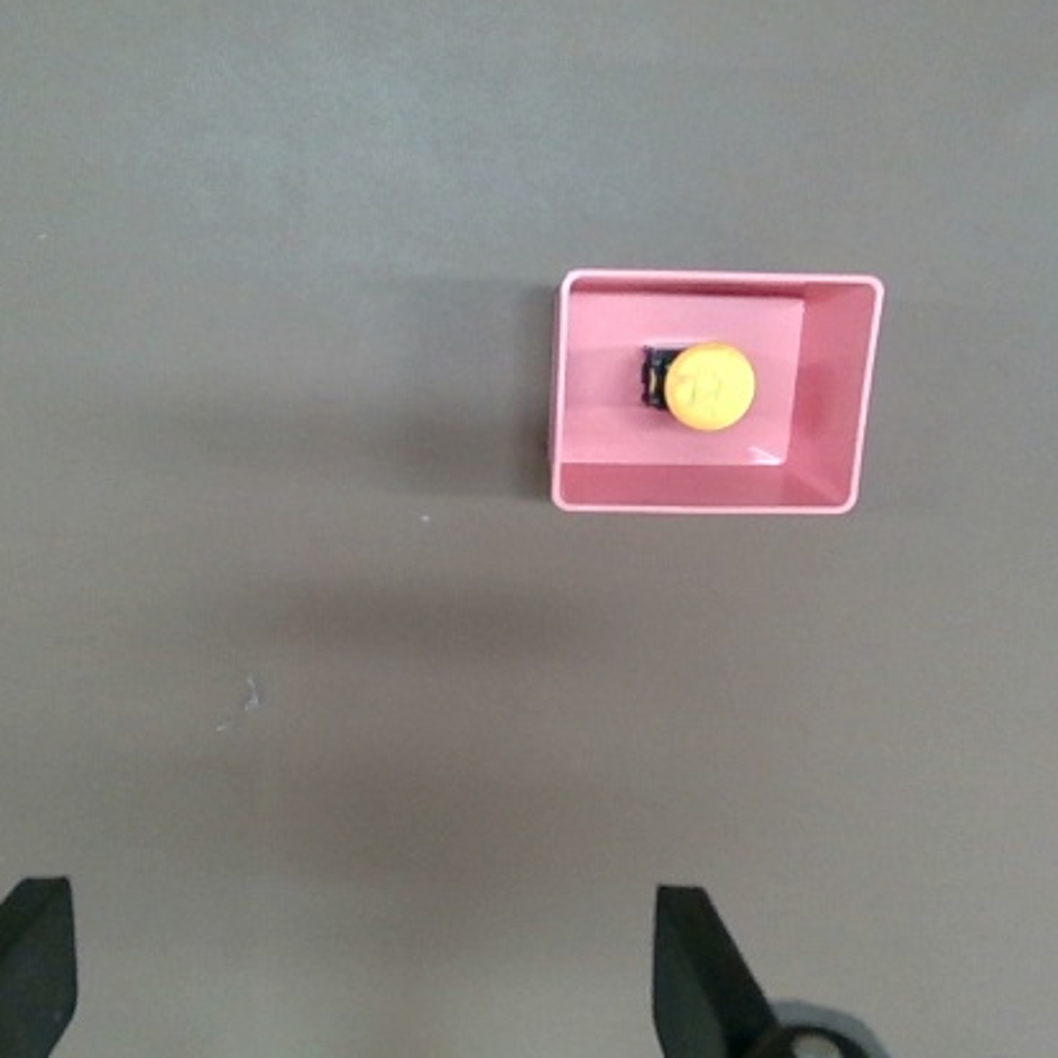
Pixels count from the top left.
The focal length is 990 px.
Question: Give your best guess for how wide the untouched yellow button is. Answer in a sentence.
Answer: The span of the untouched yellow button from edge to edge is 1.6 inches.

Question: distance camera the pink bin
Answer in a sentence.
Answer: From where the picture was taken, the pink bin is about 20.8 inches away.

Question: Work out how far the pink bin located at (622, 458) is from the untouched yellow button located at (714, 379). Answer in a sentence.
Answer: Measured point to point, the pink bin located at (622, 458) and the untouched yellow button located at (714, 379) are 3.9 inches apart.

